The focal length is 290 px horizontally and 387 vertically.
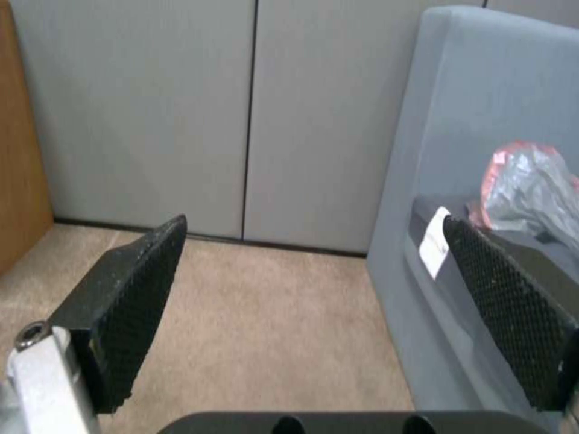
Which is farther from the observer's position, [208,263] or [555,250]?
[208,263]

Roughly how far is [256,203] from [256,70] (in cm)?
28.9

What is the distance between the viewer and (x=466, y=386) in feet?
1.355

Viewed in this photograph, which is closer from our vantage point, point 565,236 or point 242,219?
point 565,236

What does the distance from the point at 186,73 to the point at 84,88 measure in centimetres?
25.8

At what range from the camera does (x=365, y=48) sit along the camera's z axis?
712 mm

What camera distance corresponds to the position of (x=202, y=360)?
2.048ft

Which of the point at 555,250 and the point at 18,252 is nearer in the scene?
the point at 555,250

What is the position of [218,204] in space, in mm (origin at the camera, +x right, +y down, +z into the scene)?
(-216, -25, 881)

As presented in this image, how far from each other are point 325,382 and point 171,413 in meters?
0.311

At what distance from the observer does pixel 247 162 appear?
0.829m

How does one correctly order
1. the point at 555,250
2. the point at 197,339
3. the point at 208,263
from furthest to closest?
the point at 208,263, the point at 197,339, the point at 555,250

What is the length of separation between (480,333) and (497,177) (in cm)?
20.7

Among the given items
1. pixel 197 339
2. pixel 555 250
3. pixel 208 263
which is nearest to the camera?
pixel 555 250

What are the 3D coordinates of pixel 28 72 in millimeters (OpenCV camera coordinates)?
(-637, -263, 715)

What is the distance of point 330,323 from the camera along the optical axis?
768mm

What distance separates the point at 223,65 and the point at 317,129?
26.8 centimetres

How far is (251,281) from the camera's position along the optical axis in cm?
83.1

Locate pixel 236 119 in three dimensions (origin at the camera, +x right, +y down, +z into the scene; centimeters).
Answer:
(-14.3, -19.1, 77.7)

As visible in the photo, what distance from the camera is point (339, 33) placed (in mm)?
697

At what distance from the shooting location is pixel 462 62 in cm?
56.7

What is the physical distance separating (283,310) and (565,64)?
714 millimetres

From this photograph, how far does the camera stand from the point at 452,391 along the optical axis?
0.447 metres
